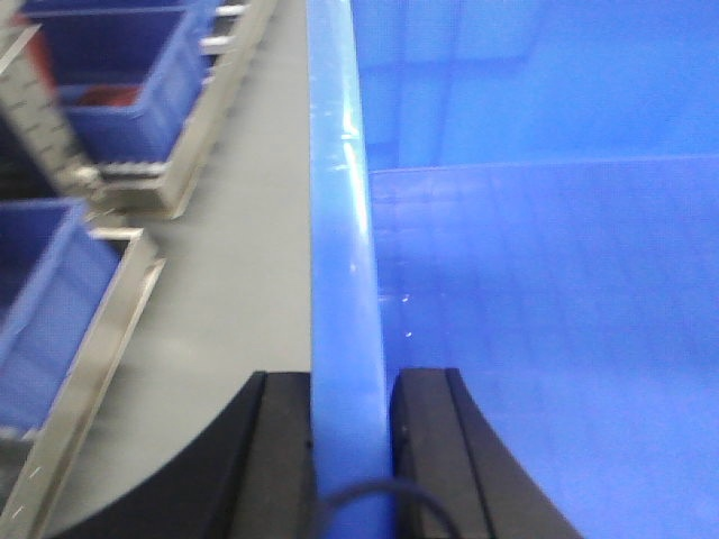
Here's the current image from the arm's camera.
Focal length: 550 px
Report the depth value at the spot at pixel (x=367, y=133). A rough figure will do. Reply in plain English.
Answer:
33 centimeters.
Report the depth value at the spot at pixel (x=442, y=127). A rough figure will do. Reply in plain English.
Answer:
32 centimeters.
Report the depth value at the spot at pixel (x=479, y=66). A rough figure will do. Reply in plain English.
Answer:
29 centimeters.
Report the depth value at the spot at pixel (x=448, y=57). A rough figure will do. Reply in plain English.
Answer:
29 centimeters.
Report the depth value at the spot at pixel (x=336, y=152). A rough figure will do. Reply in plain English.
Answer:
11 centimeters.
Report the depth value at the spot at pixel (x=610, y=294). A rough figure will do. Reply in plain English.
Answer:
29 centimeters.
